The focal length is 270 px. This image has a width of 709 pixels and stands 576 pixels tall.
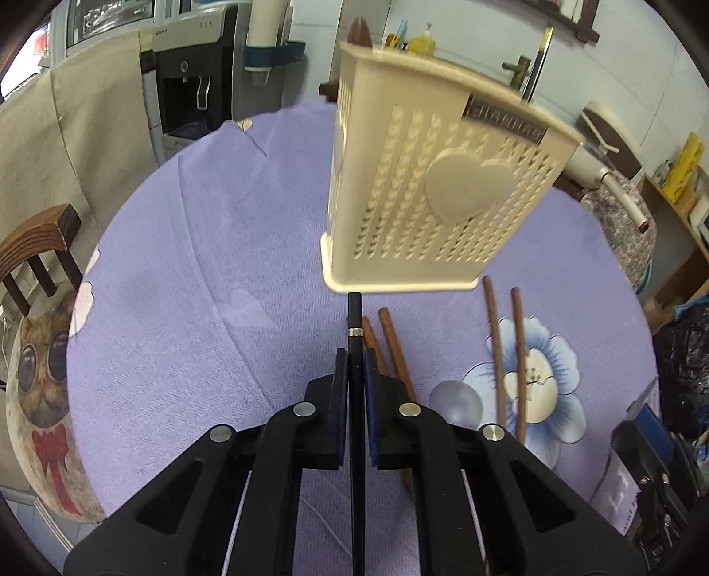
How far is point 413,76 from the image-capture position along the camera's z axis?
7.9 centimetres

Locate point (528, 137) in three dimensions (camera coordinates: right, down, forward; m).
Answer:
(0.088, -0.076, 0.102)

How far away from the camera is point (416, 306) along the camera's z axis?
0.200 metres

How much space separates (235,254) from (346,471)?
17.1 cm

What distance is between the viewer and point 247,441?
0.226 feet

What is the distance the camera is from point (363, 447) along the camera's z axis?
0.105 meters

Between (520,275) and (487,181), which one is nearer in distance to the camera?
(487,181)

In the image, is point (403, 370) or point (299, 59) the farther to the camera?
point (299, 59)

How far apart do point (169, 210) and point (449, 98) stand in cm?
25.5

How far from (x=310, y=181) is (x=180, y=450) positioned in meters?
0.262

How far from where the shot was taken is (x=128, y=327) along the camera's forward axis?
0.144 metres

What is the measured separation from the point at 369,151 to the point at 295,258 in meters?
0.116

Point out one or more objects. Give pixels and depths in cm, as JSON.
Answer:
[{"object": "smooth black chopstick", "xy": [356, 354], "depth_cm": 12.4}]

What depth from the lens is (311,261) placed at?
207mm

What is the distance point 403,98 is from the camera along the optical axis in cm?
8.8

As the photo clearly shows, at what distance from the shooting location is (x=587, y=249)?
30.5cm

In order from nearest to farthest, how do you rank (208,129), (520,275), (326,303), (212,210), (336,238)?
(336,238), (326,303), (212,210), (520,275), (208,129)

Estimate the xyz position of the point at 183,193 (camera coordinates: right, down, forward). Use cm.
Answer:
(-17.8, -9.7, 23.1)
